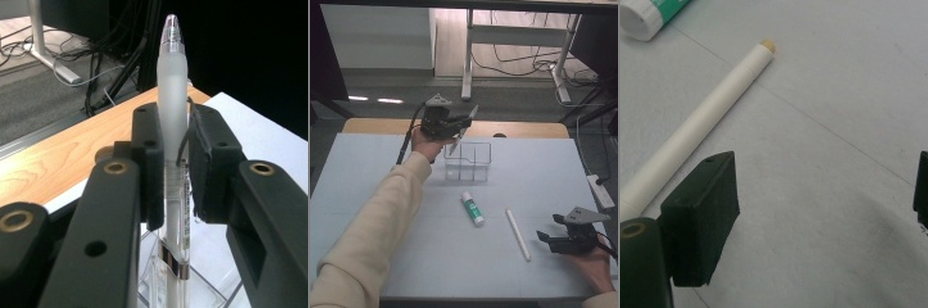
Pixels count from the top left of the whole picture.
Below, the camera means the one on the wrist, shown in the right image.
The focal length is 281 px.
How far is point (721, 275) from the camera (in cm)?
10.9
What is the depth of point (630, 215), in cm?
11.3
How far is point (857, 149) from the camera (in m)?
0.143
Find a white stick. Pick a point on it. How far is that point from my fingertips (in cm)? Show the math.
Where the fingertips would meet: pixel (823, 170), depth ≈ 11.2 cm
White stick: pixel (683, 129), depth ≈ 13.3 cm
Ahead = object depth - fingertip depth = 13.3 - 11.2 = 2.1 cm
Right of the fingertips ≈ -6.4 cm
Down from the fingertips ≈ -1.8 cm
Total distance = √(ahead² + right² + down²) = √(2.1² + (-6.4)² + (-1.8)²) = 7.0 cm
